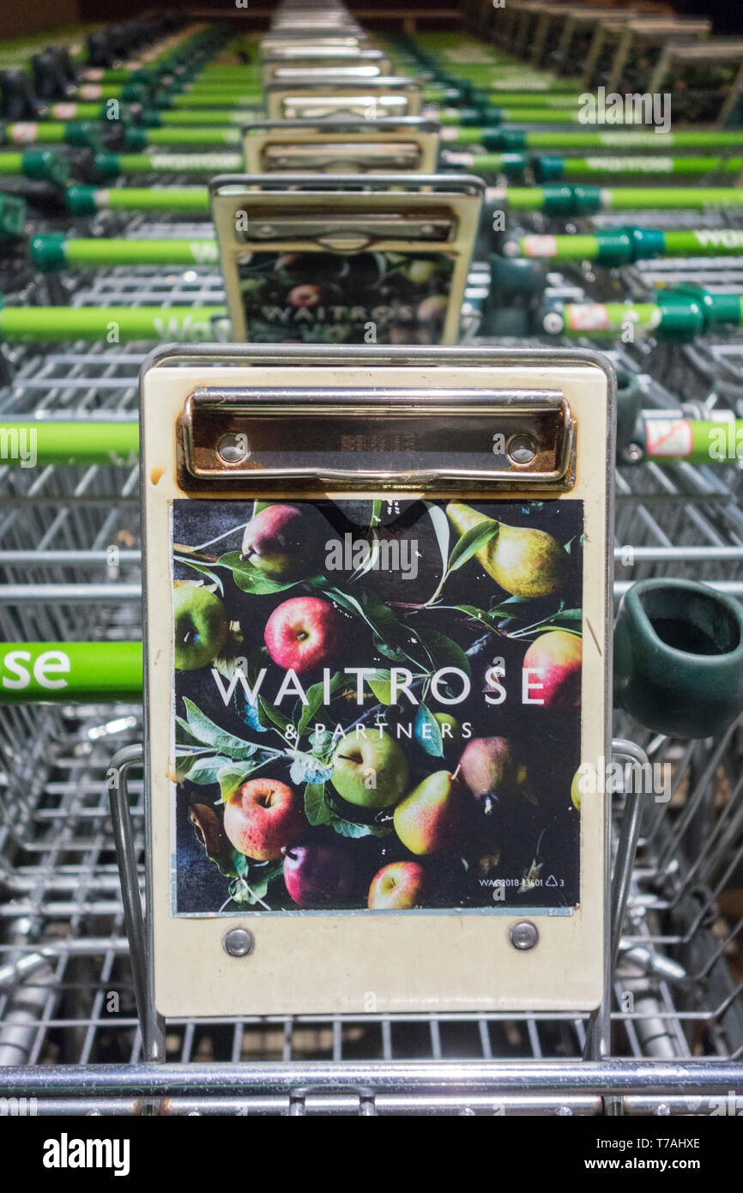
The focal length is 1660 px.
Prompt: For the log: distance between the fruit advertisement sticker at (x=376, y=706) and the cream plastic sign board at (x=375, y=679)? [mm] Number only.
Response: 9

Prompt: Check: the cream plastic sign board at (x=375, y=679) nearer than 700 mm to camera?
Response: yes

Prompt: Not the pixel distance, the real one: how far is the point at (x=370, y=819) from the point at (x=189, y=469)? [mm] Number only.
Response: 132

